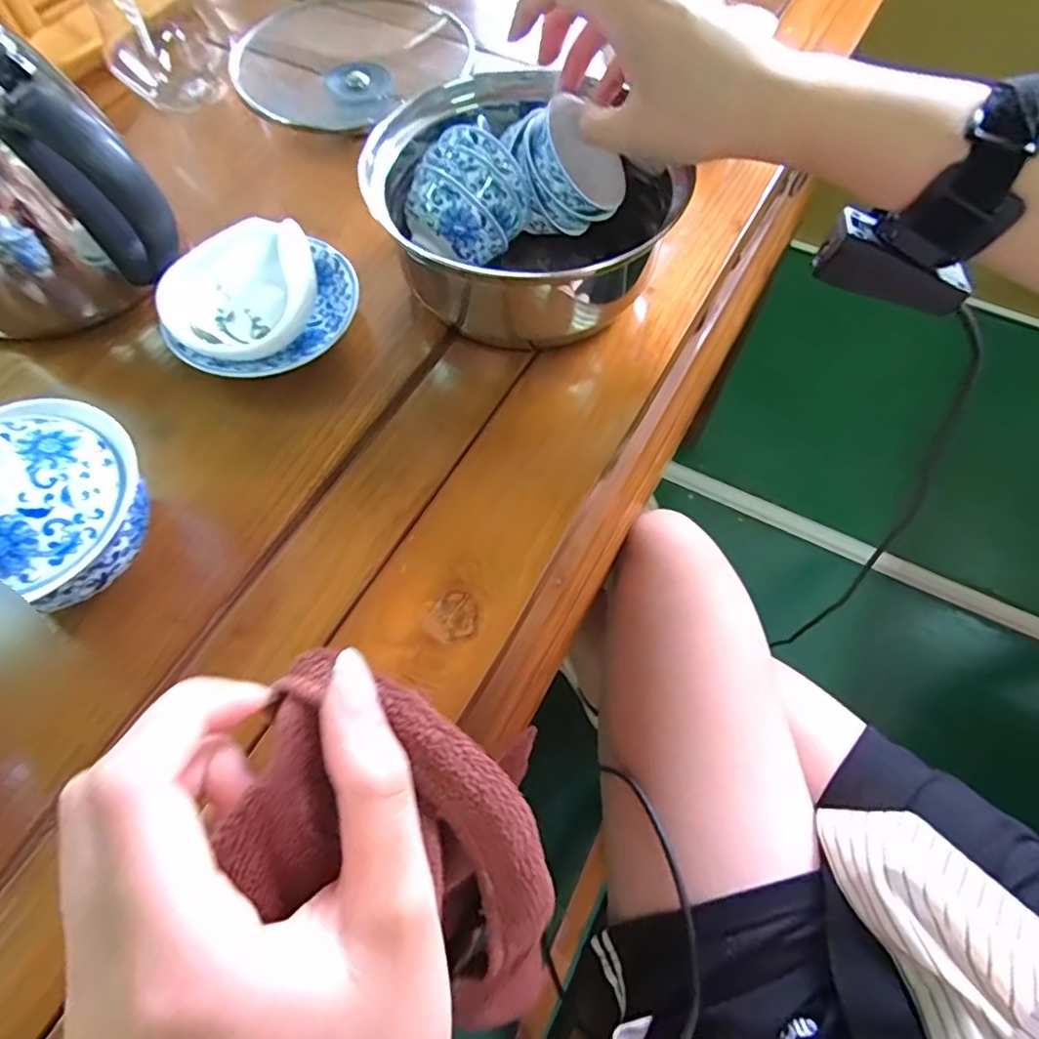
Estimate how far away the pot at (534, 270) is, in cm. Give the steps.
Endpoints: (378, 123), (633, 301)
Physical span ≈ 17.6 cm
Span in the image = √((633 - 378)² + (301 - 123)²) = 311 px
Focal length ≈ 600 px
Depth = focal length · physical span / span in the image = 600 · 17.6 / 311 = 34.0 cm
